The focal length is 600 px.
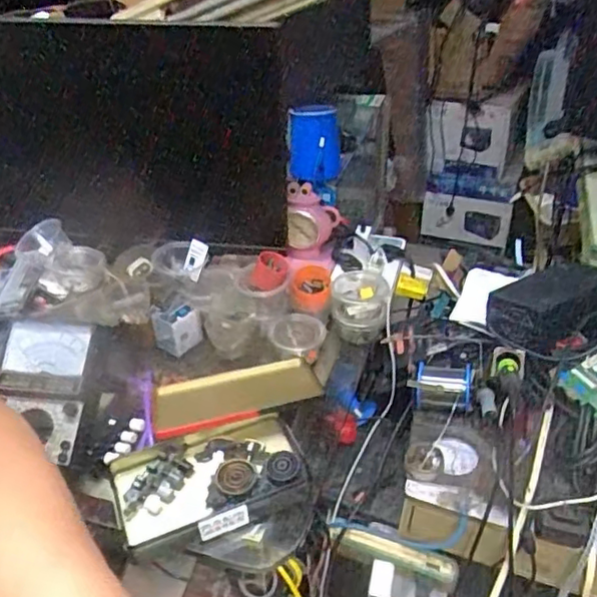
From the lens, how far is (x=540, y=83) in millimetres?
2005

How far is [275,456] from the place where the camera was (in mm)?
668

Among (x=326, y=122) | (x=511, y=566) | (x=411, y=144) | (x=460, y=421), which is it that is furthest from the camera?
(x=411, y=144)

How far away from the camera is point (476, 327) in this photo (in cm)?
83.9

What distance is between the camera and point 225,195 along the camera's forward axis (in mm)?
984

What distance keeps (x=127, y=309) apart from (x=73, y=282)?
9.9 cm

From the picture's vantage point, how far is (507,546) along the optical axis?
2.282 feet

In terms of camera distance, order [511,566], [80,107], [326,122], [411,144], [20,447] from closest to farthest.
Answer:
[20,447] → [511,566] → [80,107] → [326,122] → [411,144]

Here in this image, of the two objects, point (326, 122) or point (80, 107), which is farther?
point (326, 122)

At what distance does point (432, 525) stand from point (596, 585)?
19.2cm

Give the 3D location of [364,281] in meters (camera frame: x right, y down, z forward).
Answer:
(0.097, -0.025, 0.895)

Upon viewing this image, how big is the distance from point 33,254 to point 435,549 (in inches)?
27.50

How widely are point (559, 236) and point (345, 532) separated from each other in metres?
0.942

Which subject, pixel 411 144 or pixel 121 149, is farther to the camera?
pixel 411 144

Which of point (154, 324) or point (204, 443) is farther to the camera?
point (154, 324)

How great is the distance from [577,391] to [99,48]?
0.767m

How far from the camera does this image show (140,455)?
2.225 ft

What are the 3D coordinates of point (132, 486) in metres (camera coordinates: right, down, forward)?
(-0.179, 0.202, 0.650)

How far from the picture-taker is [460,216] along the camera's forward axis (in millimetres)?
2638

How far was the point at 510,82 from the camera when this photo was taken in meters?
2.274

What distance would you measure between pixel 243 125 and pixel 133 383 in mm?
405

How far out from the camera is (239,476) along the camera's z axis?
0.641 metres

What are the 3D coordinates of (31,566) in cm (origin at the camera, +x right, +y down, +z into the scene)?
(-13.5, 13.6, 30.6)
